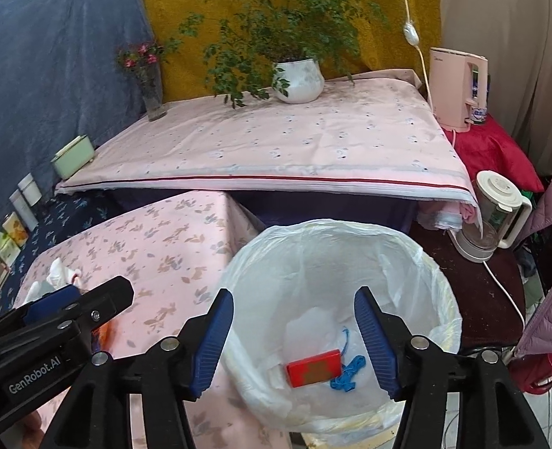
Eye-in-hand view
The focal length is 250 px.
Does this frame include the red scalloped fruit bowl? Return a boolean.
false

Find a white-lined bin. Give the pixel, then the depth in centimeters.
(x=334, y=325), 44.2 cm

Give the pixel coordinates of a potted plant.
(x=296, y=78)

